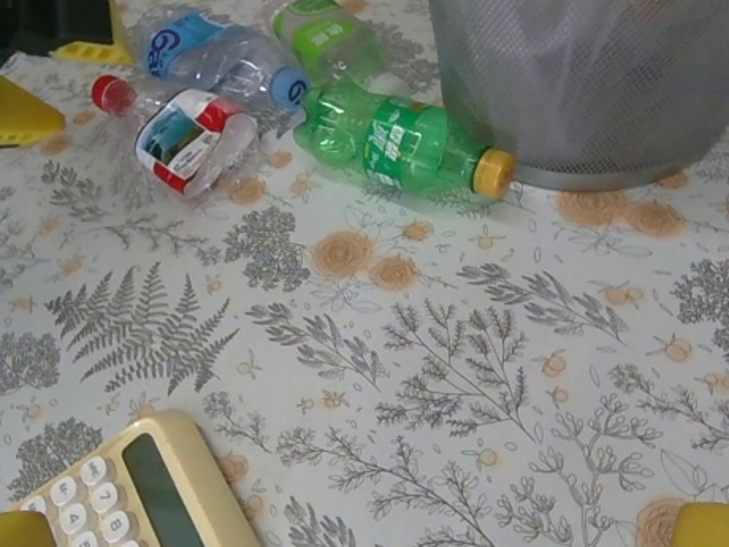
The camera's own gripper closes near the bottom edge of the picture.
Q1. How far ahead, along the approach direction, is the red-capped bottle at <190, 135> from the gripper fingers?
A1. approx. 41.9 centimetres

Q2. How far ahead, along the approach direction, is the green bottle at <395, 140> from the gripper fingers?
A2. approx. 34.4 centimetres

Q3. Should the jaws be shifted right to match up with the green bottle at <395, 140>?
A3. yes

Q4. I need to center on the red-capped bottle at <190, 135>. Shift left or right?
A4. left

